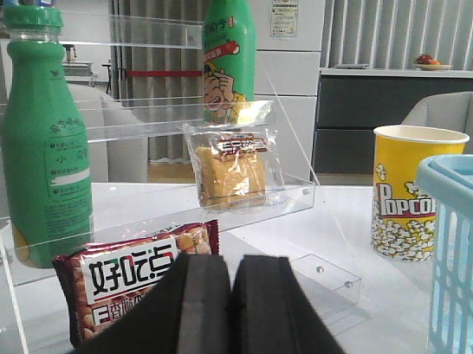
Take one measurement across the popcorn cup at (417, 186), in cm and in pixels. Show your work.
True span ≈ 20.1 cm
Opposite edges: (412, 261), (422, 126)
Span in pixels = √((422 − 412)² + (261 − 126)²) = 135 px
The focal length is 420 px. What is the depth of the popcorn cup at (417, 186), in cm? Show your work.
Depth = focal length × true span / span in pixels = 420 × 20.1 / 135 = 62.5 cm
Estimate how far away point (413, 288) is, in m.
0.536
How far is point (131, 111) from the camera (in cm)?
45.2
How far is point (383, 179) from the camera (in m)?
0.592
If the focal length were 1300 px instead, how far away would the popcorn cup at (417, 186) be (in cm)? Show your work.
Depth = focal length × true span / span in pixels = 1300 × 20.1 / 135 = 193.6 cm
